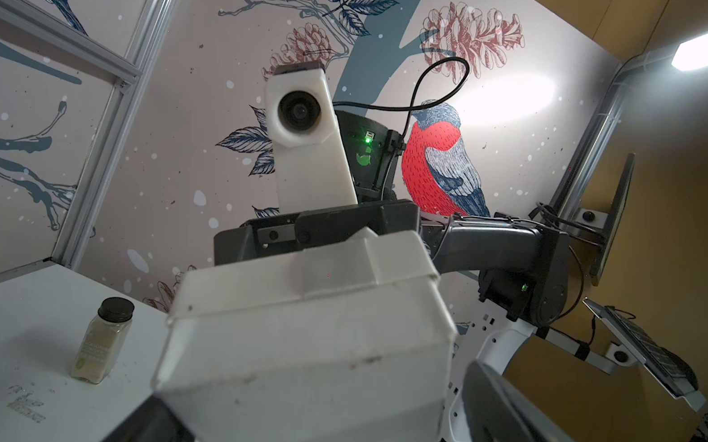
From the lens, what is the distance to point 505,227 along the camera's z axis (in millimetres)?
368

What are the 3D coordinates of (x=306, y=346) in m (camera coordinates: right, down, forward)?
(-0.011, 0.028, 0.072)

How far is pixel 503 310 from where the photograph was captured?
43.3 centimetres

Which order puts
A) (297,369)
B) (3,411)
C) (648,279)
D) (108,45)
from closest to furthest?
(297,369) < (3,411) < (108,45) < (648,279)

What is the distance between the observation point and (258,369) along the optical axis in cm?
6.9

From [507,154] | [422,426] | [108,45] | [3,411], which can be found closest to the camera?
[422,426]

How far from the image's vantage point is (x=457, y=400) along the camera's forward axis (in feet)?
1.447

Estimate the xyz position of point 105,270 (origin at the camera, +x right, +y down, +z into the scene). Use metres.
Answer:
(-0.588, 0.108, 0.679)

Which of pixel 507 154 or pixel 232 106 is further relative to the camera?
pixel 507 154

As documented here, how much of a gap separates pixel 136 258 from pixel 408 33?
79.3cm

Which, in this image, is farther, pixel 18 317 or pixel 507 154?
pixel 507 154

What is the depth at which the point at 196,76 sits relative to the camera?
636 millimetres

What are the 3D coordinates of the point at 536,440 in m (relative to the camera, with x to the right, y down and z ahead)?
(0.039, 0.044, 0.071)

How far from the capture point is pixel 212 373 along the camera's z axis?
69 millimetres

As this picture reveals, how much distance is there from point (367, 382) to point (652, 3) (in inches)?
49.65

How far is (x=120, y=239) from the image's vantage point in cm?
67.1

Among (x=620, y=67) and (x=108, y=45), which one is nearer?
(x=108, y=45)

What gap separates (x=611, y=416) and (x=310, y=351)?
124.8 cm

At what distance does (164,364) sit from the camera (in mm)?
71

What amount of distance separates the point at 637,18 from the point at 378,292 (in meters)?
1.225

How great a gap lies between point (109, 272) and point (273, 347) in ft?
2.727

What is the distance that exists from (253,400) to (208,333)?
0.019m

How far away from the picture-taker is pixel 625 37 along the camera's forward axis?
87.3 centimetres
